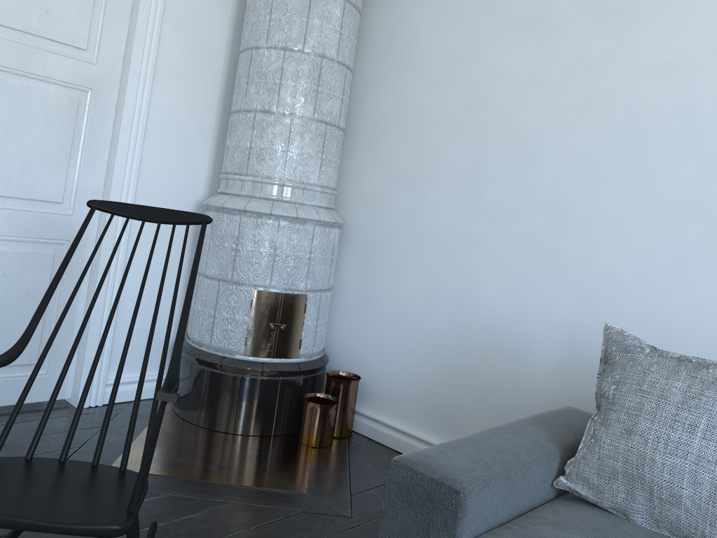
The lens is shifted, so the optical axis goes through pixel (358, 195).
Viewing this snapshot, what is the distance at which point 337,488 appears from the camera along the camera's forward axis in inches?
95.0

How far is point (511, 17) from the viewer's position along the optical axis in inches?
110

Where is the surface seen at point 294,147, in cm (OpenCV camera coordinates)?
(-31, -23, 297)

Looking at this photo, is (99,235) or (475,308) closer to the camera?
(475,308)

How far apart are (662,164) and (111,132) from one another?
2430 millimetres

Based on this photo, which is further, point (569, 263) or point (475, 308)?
point (475, 308)

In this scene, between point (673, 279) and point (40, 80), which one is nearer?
point (673, 279)

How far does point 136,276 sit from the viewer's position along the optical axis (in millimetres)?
3076

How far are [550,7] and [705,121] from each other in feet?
2.72

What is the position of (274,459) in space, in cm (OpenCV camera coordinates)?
(-35, 112, 261)

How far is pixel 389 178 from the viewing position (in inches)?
125

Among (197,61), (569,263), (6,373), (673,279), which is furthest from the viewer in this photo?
(197,61)

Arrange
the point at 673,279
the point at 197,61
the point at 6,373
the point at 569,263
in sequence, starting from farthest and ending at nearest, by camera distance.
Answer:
the point at 197,61 → the point at 6,373 → the point at 569,263 → the point at 673,279

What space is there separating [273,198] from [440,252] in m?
0.83

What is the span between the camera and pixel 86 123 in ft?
9.50

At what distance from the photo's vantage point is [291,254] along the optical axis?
2913 millimetres

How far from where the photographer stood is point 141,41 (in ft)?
9.75

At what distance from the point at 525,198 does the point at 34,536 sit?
6.91 ft

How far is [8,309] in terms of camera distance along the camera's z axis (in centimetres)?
271

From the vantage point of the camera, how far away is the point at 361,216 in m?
3.27

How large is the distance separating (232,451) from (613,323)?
5.41 feet

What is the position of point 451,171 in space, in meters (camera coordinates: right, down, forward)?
(0.44, -0.11, 2.92)

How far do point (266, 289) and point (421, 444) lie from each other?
39.6 inches
